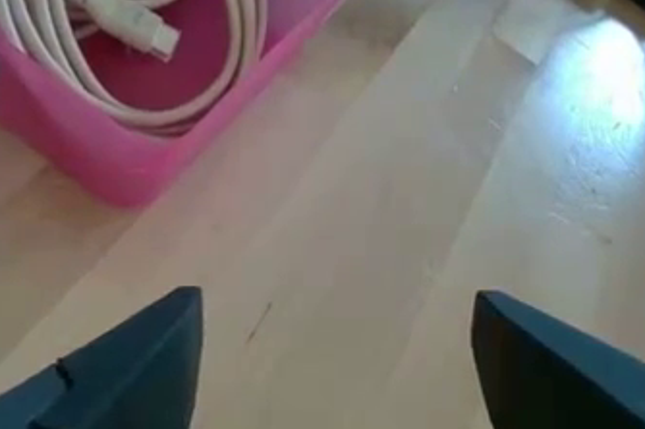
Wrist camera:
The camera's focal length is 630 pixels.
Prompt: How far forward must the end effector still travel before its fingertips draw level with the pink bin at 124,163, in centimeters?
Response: 14.6 centimeters

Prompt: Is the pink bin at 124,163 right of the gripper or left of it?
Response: Left

